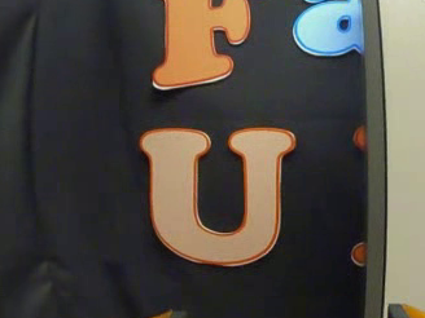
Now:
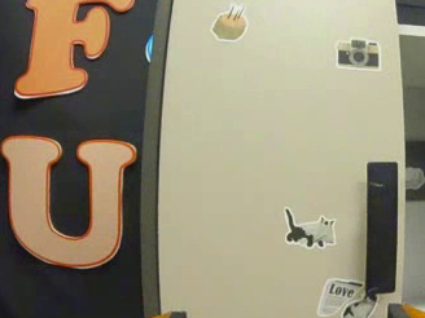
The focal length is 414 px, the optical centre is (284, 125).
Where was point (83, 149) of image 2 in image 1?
[235, 139]
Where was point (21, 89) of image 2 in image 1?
[160, 80]
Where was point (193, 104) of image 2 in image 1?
[420, 74]
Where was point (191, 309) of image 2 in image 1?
[418, 300]
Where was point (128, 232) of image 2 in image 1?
[286, 224]
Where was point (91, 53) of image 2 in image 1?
[234, 39]
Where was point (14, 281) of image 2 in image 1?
[152, 282]
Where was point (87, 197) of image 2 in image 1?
[241, 189]
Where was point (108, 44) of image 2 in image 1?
[250, 29]
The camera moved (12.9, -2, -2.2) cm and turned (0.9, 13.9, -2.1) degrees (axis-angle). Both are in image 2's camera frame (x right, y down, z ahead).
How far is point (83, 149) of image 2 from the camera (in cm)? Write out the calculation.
Match in image 1: (235, 139)
Lens distortion: too large to triangulate
Depth ≈ 82.2 cm
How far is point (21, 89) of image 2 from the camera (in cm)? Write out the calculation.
Match in image 1: (160, 80)
Lens distortion: too large to triangulate
Depth ≈ 82.4 cm
